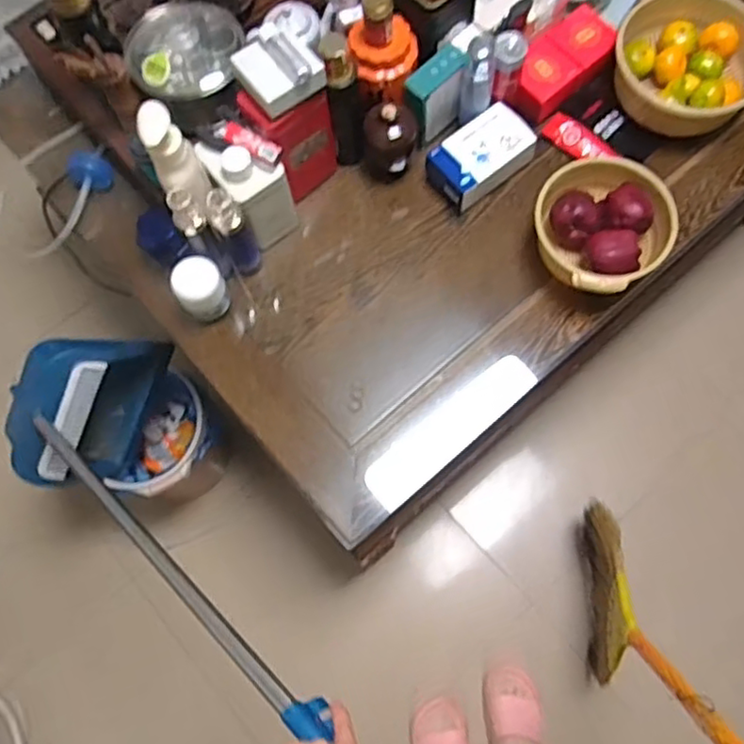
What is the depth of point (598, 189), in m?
0.949
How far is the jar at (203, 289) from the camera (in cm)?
97.4
